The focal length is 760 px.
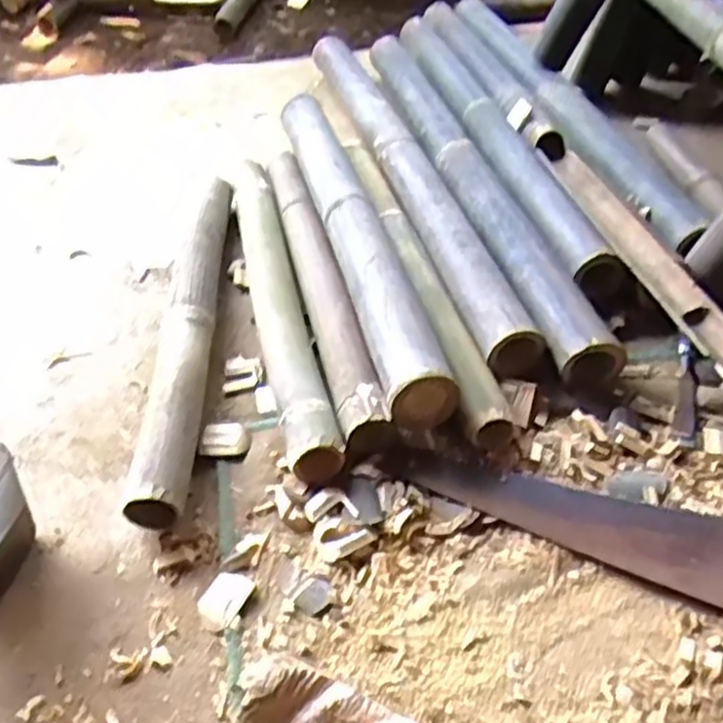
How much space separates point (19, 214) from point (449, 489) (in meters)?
0.87

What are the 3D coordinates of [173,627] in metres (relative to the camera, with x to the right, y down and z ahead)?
(-0.174, 0.247, 0.707)

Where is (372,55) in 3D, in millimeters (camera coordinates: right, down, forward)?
(24, -656, 1631)

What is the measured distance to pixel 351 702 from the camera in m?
0.61

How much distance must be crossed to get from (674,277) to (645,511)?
296 millimetres

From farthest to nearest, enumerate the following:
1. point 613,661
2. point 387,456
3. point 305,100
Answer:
point 305,100, point 387,456, point 613,661

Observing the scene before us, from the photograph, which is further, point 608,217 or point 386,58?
point 386,58

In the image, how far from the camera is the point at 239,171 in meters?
1.23

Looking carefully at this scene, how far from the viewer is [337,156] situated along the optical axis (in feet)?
3.72

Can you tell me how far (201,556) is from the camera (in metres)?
0.76

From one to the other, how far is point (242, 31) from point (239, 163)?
1.30m

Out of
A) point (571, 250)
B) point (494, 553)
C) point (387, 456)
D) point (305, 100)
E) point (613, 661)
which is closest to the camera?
point (613, 661)

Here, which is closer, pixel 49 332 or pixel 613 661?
pixel 613 661

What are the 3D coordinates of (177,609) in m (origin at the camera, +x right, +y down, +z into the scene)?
(-0.173, 0.234, 0.719)

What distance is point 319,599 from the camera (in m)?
0.71

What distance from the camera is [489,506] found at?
75.4 cm

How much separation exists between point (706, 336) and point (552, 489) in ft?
0.78

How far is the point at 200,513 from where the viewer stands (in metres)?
0.80

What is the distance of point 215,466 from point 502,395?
0.32 metres

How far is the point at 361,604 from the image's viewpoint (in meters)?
0.71

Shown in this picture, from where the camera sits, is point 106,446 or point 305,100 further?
point 305,100

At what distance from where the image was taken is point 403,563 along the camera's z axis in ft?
2.39

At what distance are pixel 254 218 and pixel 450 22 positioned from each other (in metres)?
0.89
